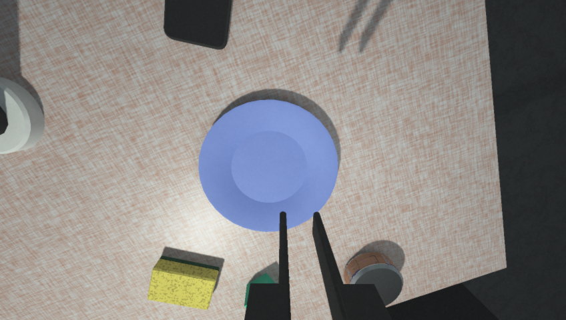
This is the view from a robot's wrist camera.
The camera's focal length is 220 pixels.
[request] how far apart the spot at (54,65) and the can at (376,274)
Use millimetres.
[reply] about 499 millimetres
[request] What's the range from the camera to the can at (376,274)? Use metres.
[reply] about 0.330 metres
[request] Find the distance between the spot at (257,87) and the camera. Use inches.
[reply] about 11.0 inches
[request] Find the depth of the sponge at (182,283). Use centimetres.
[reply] about 32.3 centimetres
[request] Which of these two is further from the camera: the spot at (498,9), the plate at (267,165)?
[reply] the spot at (498,9)
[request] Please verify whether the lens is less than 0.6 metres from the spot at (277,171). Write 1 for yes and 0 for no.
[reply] 1
